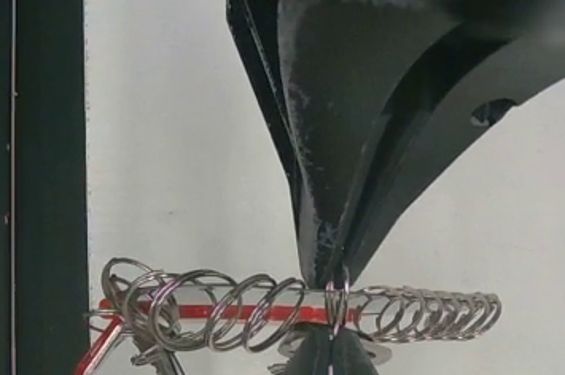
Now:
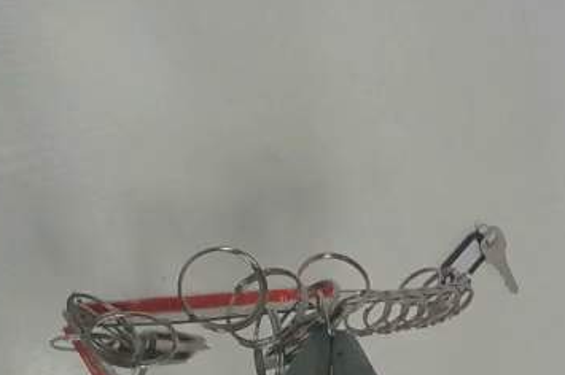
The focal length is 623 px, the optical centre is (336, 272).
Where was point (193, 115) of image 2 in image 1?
[407, 235]
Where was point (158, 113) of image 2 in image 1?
hidden
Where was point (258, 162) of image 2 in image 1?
[455, 283]
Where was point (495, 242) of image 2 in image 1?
out of view
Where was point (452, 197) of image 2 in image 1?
out of view
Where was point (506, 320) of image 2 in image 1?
out of view
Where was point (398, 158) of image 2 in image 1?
out of view
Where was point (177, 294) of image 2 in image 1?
out of view
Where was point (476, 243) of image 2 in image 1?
out of view
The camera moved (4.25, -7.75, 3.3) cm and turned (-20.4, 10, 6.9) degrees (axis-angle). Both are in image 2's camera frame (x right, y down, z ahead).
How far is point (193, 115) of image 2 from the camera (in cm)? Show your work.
In image 1: (407, 235)
Lens distortion: small
Without the rotation = (407, 235) rotated by (20.4, -10, -6.9) degrees = (279, -5)
Disparity in y = -5 - 115 = -120 px
Pixels from centre = -5 - 272 = -277 px
Depth = (focal length · move down - pixels from centre · move ahead) / disparity = (623 · (-7.75) - (-277) · 3.3) / (-120) = (-4828.25 - (-914.1)) / (-120) = -3914.15 / (-120) = 32.6 cm
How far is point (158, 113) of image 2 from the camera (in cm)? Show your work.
In image 1: hidden, so can't triangulate
Depth ≈ 32.1 cm
